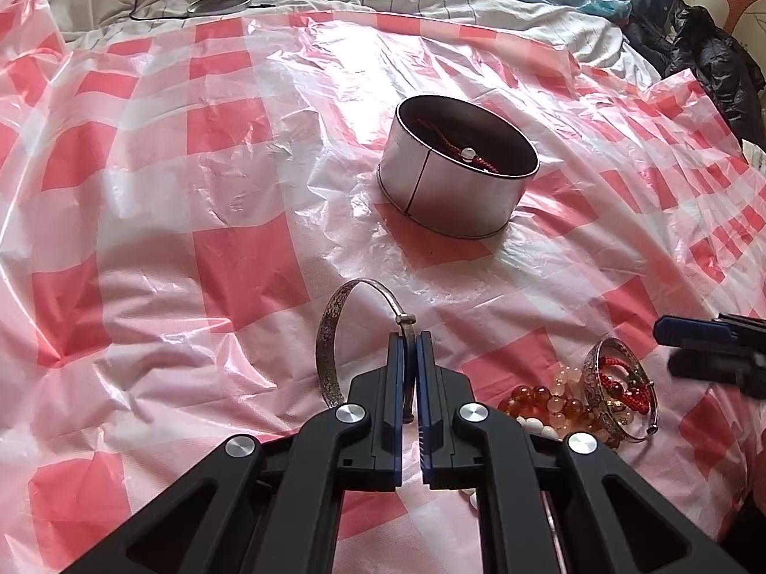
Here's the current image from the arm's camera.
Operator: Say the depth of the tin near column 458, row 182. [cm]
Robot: About 19.1cm
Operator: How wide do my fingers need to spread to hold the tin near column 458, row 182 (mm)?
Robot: About 89mm
